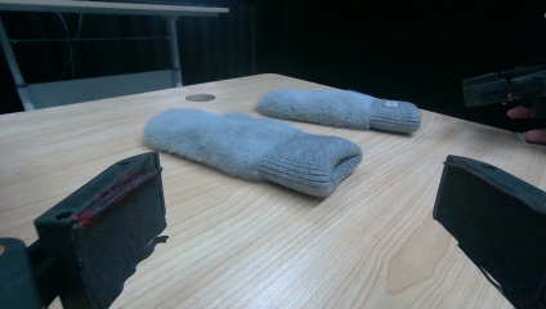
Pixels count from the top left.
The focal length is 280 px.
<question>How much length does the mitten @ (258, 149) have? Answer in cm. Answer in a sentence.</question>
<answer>The estimated length of the mitten @ (258, 149) is 21.2 cm.</answer>
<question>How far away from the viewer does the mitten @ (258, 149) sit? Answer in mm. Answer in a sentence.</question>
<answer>The z-distance from the camera to the mitten @ (258, 149) is 246 mm.</answer>
